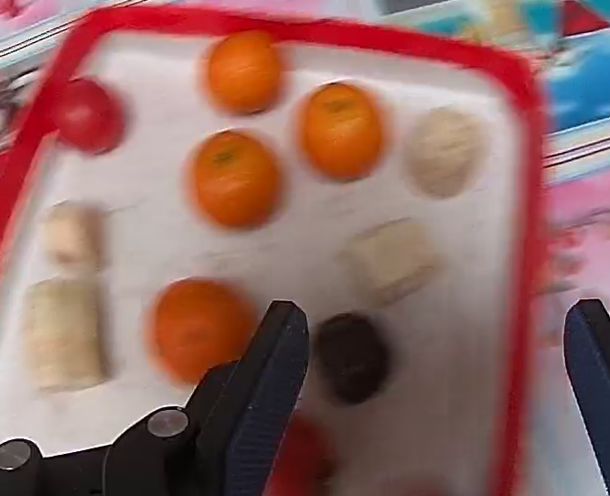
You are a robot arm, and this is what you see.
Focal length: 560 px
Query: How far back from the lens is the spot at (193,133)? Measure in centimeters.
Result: About 22.9 cm
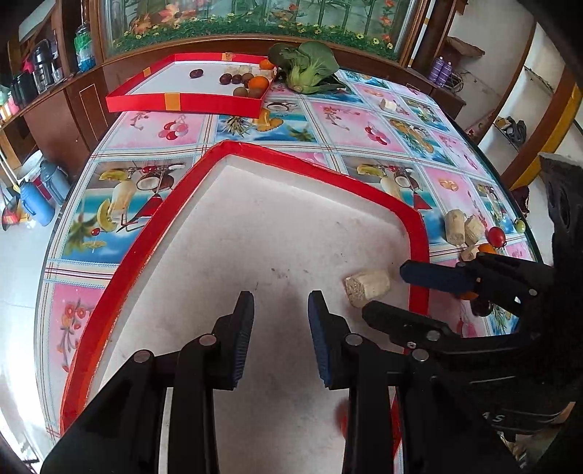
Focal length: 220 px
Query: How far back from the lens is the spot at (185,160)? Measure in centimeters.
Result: About 21.4 cm
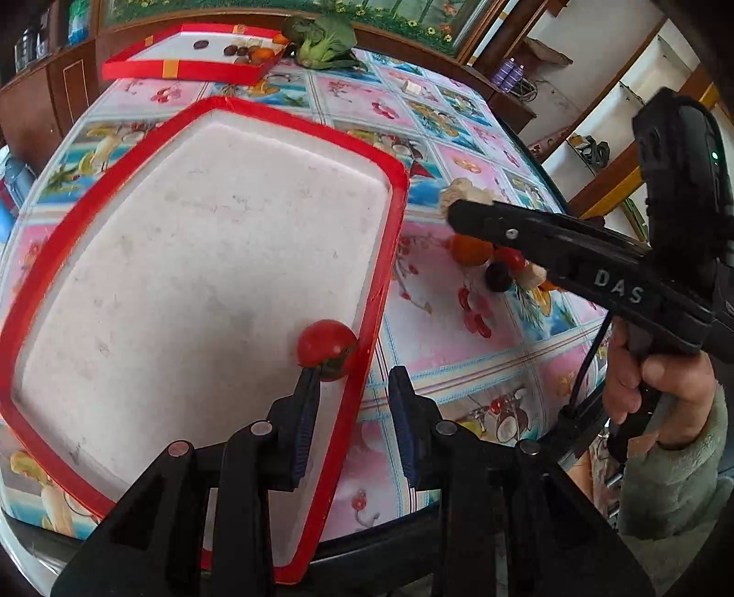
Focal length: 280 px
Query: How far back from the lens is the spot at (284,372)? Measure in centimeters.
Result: About 14.5 cm
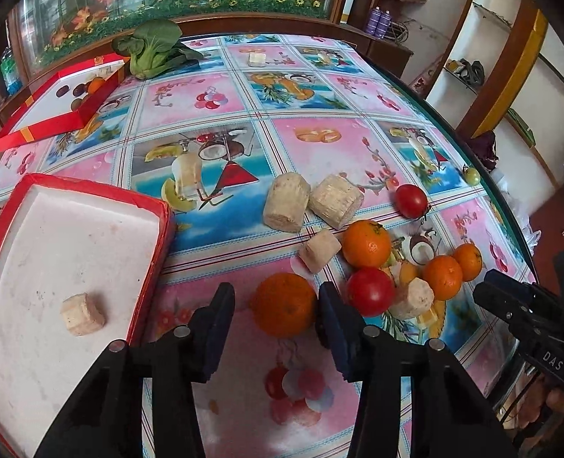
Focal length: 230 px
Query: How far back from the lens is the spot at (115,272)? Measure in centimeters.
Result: About 12.3 cm
